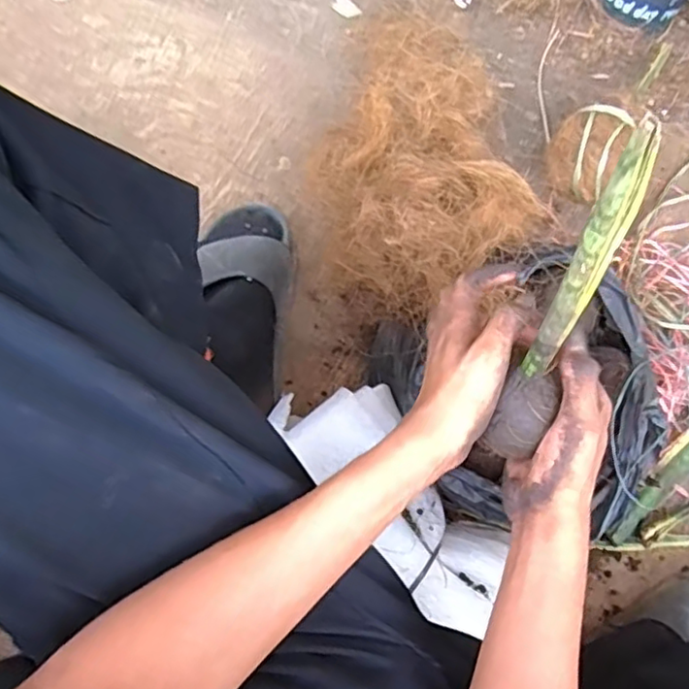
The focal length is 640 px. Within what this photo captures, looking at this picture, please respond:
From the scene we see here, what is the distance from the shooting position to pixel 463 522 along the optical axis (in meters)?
0.60

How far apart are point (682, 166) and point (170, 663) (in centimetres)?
75.9

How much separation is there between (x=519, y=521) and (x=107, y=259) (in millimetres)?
294

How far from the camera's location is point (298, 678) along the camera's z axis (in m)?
0.34

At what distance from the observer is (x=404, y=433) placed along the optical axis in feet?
1.22

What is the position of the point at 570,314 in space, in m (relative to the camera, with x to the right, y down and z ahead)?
(0.120, -0.015, 0.328)

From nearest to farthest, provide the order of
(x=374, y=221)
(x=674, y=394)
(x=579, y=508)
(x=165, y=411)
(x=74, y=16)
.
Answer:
(x=165, y=411)
(x=579, y=508)
(x=374, y=221)
(x=674, y=394)
(x=74, y=16)

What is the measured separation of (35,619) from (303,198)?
54.1cm

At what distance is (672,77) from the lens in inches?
32.43

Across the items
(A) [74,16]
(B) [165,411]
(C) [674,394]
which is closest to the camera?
(B) [165,411]

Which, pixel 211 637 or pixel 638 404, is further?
pixel 638 404

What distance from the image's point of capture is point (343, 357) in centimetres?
68.4

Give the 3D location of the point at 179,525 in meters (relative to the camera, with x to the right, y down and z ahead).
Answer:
(-0.085, 0.097, 0.341)

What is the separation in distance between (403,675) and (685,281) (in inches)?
21.69

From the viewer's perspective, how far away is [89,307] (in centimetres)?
30.3

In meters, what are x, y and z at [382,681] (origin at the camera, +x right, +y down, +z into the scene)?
(0.023, 0.194, 0.353)

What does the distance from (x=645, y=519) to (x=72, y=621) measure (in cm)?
51.5

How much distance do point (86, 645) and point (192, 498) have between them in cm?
8.3

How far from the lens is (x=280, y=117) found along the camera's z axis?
0.81 m

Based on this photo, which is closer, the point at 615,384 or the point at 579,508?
the point at 579,508

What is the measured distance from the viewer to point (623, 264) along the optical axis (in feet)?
2.28

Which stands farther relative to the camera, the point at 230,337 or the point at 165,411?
the point at 230,337

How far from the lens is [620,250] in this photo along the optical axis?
2.306ft
